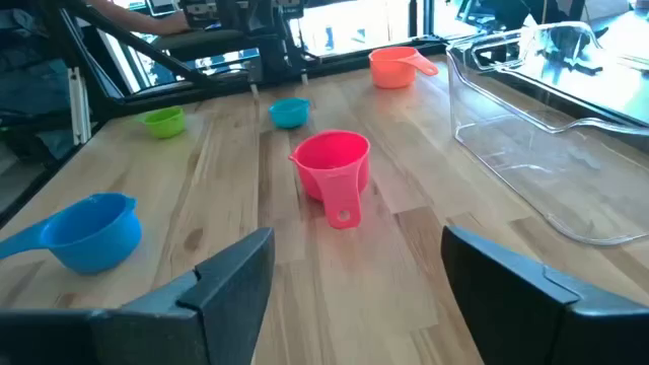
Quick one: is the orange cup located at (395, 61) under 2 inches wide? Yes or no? no
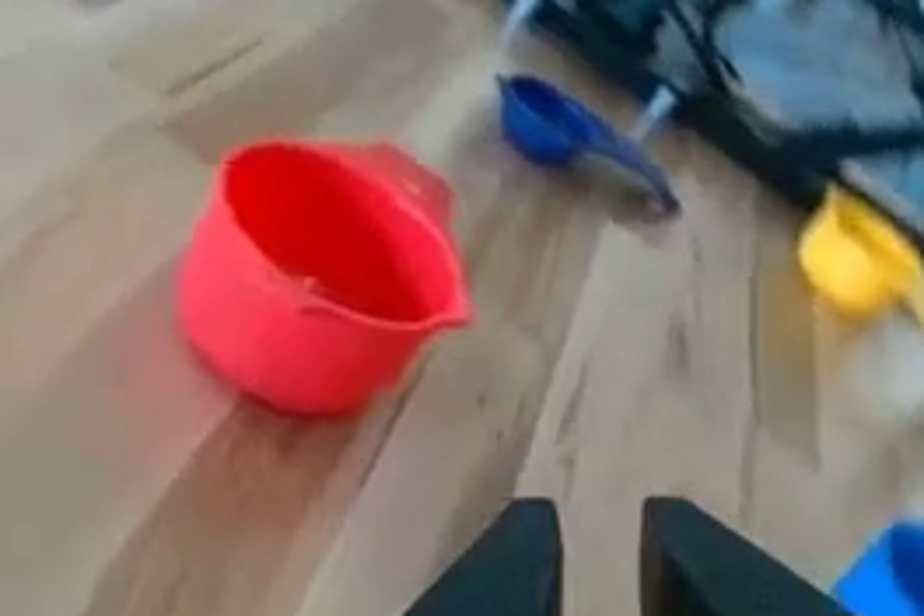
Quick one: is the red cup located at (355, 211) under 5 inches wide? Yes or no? yes
